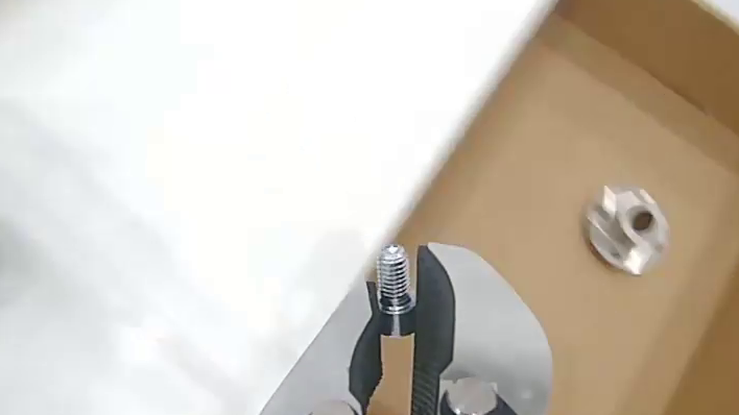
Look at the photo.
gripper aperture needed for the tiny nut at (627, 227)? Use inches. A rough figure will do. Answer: It's about 2 in across.
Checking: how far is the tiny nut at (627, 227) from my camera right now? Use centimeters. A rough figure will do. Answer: Roughly 31 cm from the viewpoint.
